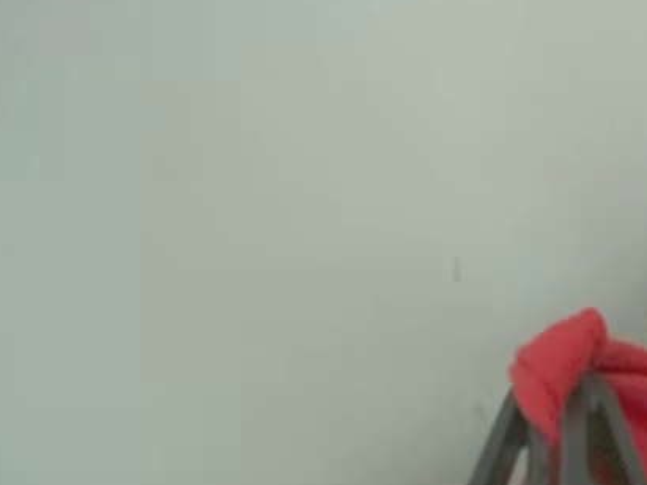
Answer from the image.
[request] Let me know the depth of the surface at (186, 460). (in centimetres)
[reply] roughly 37.4 cm
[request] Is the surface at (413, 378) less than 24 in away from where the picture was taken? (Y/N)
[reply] Y
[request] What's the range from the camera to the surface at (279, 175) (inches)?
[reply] roughly 14.3 in
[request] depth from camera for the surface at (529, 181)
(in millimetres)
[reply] roughly 420 mm
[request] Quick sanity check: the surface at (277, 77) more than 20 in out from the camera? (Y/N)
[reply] N
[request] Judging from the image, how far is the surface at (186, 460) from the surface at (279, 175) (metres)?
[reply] roughly 0.138 m
